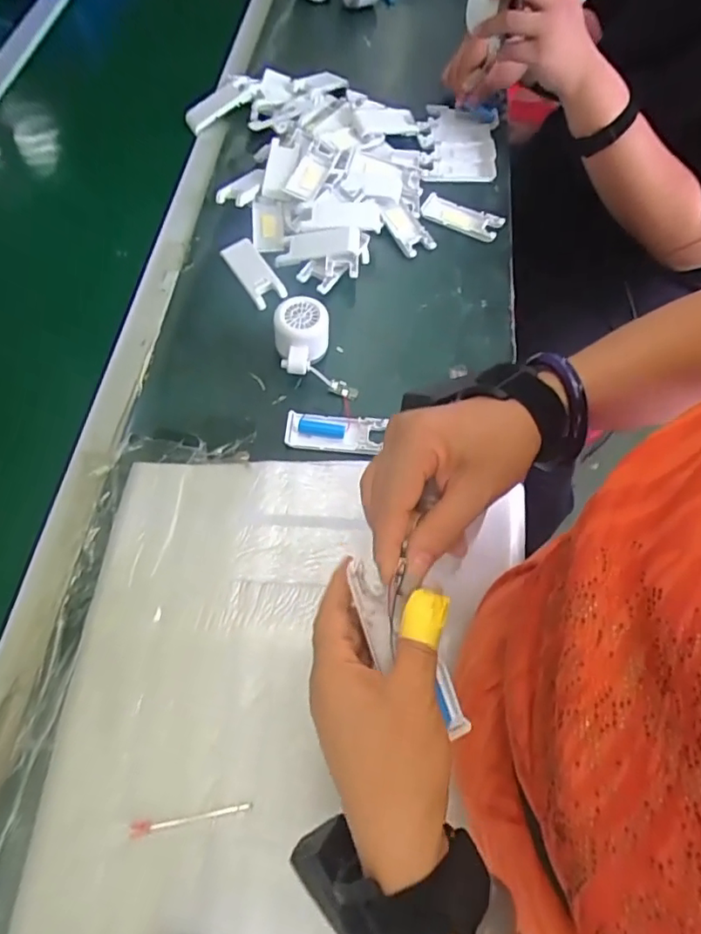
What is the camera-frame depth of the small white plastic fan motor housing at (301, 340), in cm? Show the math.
Opposite edges: (301, 296), (301, 375)
Real size across the view ≈ 8.6 cm
Size in the image = 375 − 296 = 79 px
Focal length ≈ 560 px
Distance from the camera = focal length × real size ÷ size in the image = 560 × 8.6 ÷ 79 = 61.0 cm
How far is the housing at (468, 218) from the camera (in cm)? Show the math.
Opposite edges: (421, 205), (497, 232)
Real size across the view ≈ 10.8 cm
Size in the image = √((497 − 421)² + (232 − 205)²) = 81 px
Distance from the camera = focal length × real size ÷ size in the image = 560 × 10.8 ÷ 81 = 74.7 cm
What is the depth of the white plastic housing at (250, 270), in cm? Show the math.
Opposite edges: (240, 240), (281, 299)
Real size across the view ≈ 8.8 cm
Size in the image = √((281 − 240)² + (299 − 240)²) = 72 px
Distance from the camera = focal length × real size ÷ size in the image = 560 × 8.8 ÷ 72 = 68.4 cm
